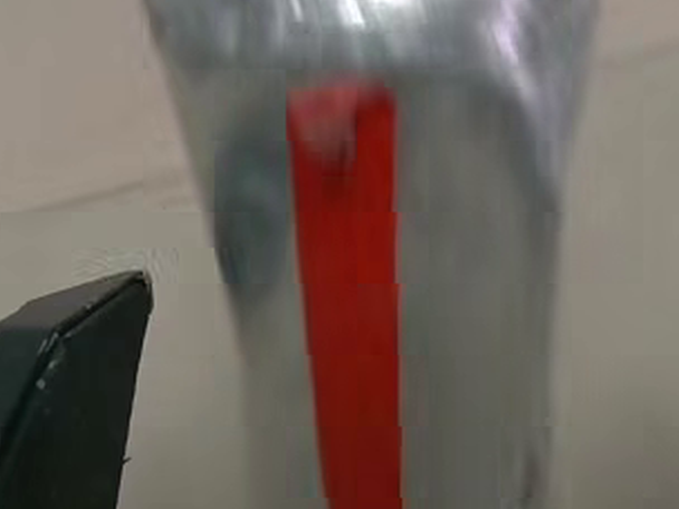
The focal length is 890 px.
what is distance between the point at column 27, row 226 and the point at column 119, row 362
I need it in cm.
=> 15.8 cm.
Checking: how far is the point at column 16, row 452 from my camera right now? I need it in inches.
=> 2.6 in.
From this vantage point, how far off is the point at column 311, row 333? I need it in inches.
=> 3.0 in.
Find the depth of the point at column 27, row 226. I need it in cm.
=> 23.4 cm.
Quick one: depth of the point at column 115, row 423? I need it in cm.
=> 8.9 cm.
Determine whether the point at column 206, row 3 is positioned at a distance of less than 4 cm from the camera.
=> No.
